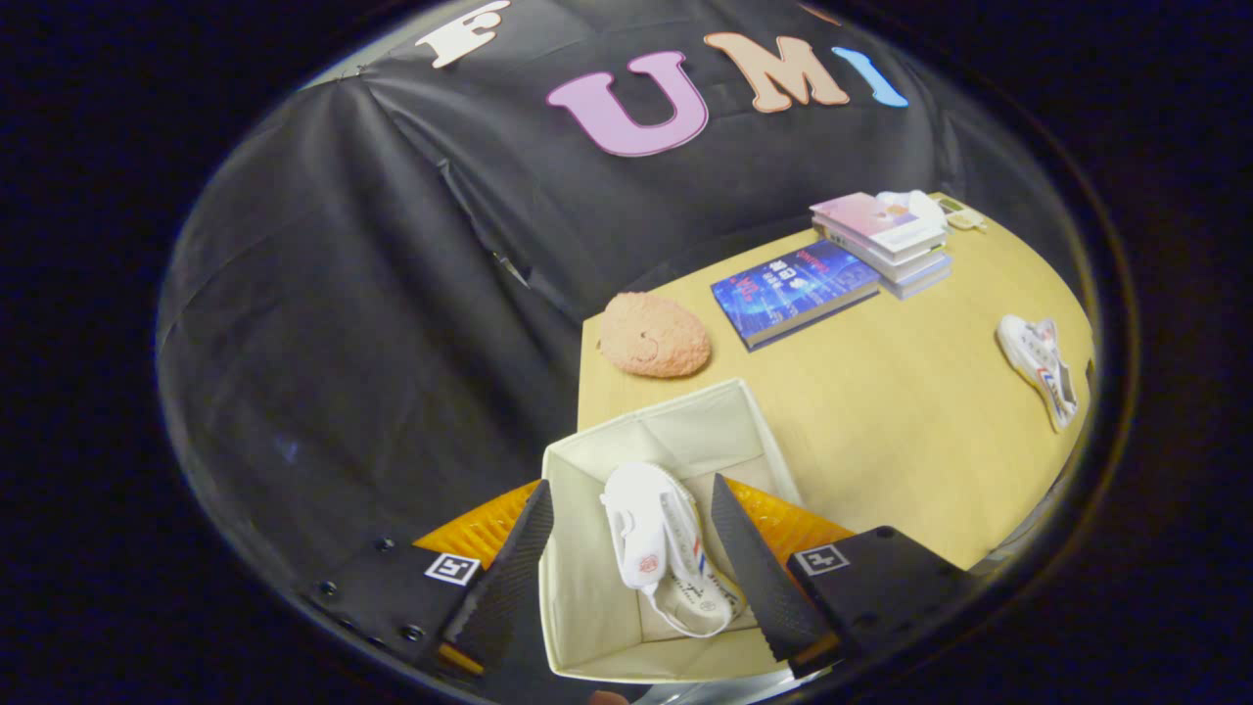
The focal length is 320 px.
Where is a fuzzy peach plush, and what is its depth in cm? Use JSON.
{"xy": [654, 336], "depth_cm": 44.4}
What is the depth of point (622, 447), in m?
0.290
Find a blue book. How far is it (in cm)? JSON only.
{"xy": [792, 291], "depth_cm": 45.4}
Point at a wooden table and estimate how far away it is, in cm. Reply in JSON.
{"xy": [901, 411], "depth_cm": 28.1}
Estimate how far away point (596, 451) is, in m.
0.290
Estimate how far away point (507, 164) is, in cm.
53.0
